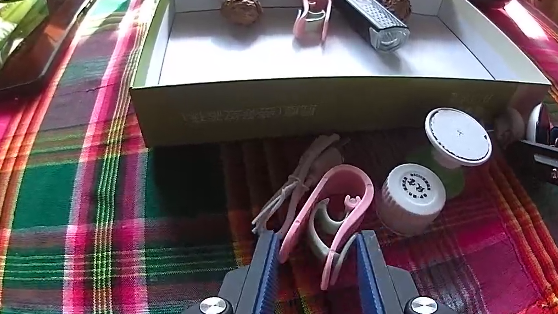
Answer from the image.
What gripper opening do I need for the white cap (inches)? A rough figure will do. Just about 1 in.
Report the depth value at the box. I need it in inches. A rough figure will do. That's 6 in.
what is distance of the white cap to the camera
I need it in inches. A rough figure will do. Roughly 5 in from the viewpoint.
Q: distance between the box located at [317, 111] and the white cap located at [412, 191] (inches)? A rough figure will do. I'd say 2 in.
